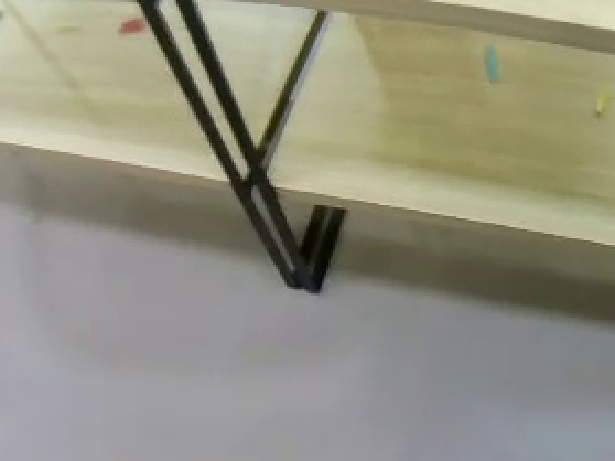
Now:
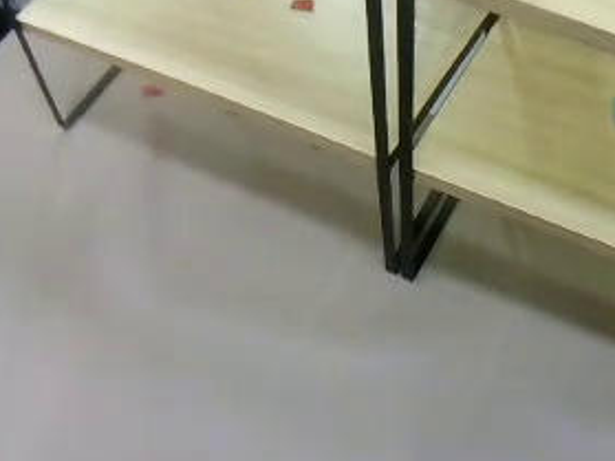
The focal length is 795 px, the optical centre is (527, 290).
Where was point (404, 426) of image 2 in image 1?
[339, 455]
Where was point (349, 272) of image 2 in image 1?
[251, 296]
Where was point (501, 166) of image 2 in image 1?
[369, 161]
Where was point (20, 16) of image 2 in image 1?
out of view
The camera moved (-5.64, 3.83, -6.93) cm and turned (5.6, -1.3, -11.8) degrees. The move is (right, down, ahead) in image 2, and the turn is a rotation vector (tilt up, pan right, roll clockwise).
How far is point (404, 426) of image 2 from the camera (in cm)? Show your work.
In image 1: (339, 455)
Lens distortion: too large to triangulate
Estimated depth: about 63.4 cm
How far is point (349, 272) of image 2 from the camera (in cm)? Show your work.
In image 1: (251, 296)
Lens distortion: too large to triangulate
Estimated depth: about 69.4 cm
